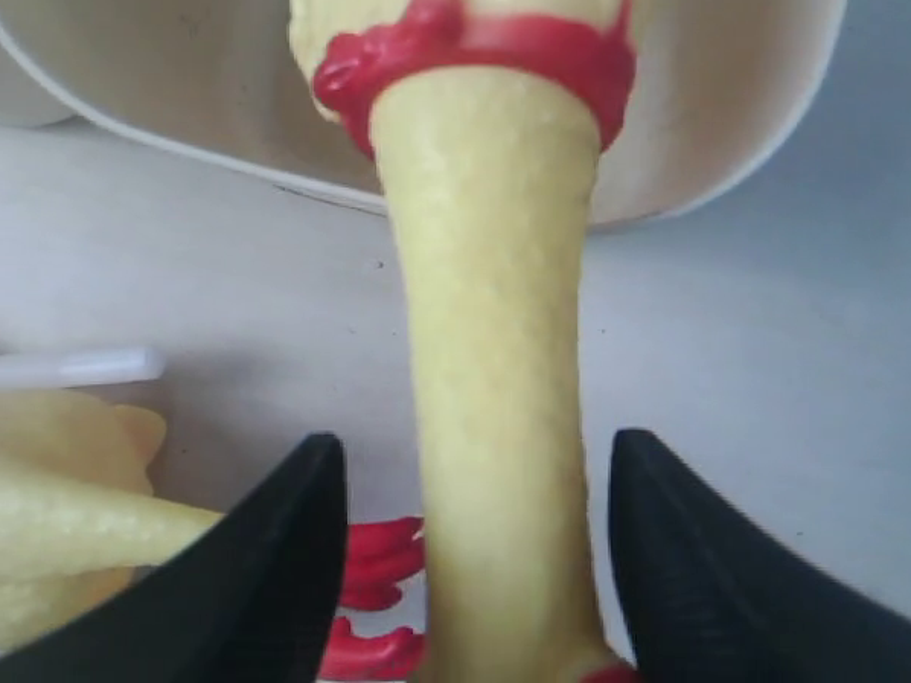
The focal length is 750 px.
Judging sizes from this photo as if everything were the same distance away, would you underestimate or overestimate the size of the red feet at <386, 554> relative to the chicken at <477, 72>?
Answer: underestimate
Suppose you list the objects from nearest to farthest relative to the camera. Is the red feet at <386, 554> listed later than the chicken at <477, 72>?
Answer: yes
